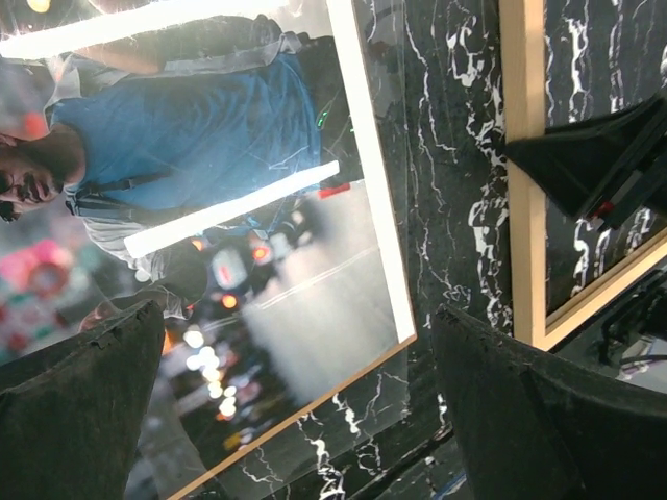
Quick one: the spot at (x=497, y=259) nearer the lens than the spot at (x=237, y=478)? No.
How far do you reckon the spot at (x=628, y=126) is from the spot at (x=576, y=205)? 64 millimeters.
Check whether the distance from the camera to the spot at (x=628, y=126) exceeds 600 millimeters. No.
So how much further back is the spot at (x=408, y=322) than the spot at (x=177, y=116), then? 141 millimeters.
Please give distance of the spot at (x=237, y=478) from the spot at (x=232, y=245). 178 millimeters.
